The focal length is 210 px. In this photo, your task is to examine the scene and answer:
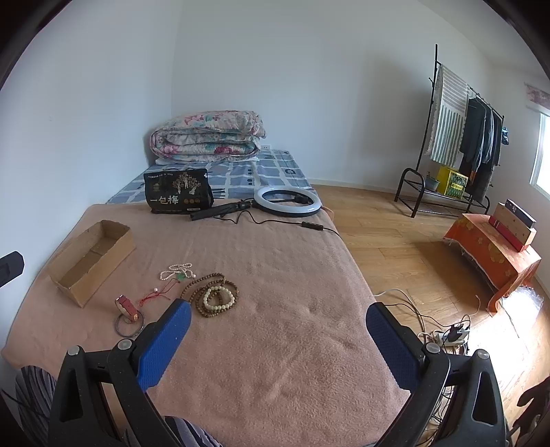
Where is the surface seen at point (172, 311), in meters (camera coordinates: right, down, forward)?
(-0.054, 0.038, 0.095)

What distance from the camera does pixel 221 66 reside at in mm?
1239

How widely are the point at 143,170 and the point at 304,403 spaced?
1437mm

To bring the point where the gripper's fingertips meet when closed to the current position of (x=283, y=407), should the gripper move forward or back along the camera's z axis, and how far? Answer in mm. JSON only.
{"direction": "forward", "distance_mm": 115}

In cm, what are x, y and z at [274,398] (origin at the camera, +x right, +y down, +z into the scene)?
(-0.3, 24.5, 25.8)

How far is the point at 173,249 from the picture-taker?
52.0 cm

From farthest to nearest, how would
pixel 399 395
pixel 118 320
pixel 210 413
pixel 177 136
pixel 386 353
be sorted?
pixel 177 136 → pixel 118 320 → pixel 399 395 → pixel 210 413 → pixel 386 353

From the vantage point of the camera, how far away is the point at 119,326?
12.18 inches

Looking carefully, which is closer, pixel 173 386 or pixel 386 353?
pixel 386 353

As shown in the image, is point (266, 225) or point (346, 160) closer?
point (266, 225)

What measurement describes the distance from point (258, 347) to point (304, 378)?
0.315 ft

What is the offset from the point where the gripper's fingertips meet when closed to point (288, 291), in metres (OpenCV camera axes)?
(0.026, 0.077, 0.313)

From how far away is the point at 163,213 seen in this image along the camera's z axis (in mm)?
666

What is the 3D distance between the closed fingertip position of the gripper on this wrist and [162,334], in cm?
7.3

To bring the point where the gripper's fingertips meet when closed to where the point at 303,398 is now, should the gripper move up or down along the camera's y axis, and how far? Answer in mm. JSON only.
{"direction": "down", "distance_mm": 212}

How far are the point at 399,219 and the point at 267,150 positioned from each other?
1.251m

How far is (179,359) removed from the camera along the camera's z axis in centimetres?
28.9

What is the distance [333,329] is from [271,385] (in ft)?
0.528

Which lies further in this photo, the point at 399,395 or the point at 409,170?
the point at 409,170

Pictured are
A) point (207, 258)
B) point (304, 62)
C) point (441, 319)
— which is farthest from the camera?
point (304, 62)

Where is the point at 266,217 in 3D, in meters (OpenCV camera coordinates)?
(-0.033, -0.069, 0.696)

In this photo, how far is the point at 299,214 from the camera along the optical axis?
2.318 ft

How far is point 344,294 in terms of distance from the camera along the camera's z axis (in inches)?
17.49

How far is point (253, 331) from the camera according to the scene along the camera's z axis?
35.6 centimetres

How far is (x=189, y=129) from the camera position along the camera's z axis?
1090mm

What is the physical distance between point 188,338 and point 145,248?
0.316 metres

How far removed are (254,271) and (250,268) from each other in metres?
0.016
